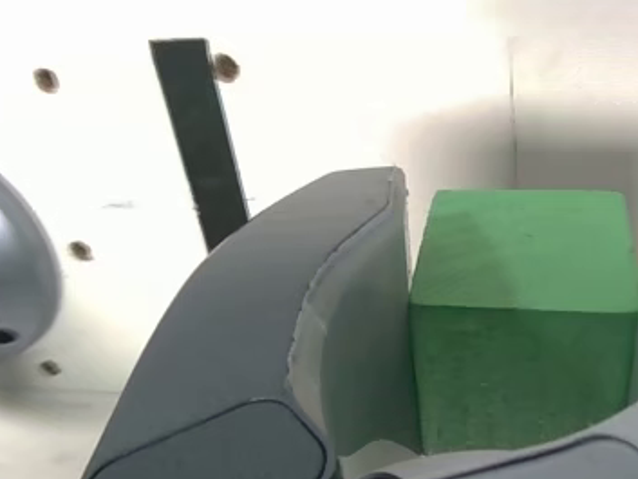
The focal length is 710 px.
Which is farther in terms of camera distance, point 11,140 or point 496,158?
point 11,140

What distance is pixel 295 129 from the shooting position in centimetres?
22.7

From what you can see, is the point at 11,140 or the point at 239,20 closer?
the point at 239,20

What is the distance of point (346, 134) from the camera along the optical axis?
223 millimetres

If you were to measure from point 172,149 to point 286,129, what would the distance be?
42 mm

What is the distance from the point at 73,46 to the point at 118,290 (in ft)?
0.310

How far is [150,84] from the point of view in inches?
9.17

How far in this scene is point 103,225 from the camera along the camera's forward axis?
268 millimetres

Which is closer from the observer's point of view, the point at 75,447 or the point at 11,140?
the point at 11,140

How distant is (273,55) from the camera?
0.216m

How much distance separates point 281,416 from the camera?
0.241 feet

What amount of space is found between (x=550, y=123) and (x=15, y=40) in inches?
6.77

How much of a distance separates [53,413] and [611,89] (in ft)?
0.900

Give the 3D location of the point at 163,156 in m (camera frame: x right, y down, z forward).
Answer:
(-0.052, -0.028, 0.246)

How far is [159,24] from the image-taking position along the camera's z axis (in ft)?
0.728

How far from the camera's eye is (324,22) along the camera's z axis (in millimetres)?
207

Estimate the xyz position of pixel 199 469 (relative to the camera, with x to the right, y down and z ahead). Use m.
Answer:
(-0.011, 0.022, 0.070)
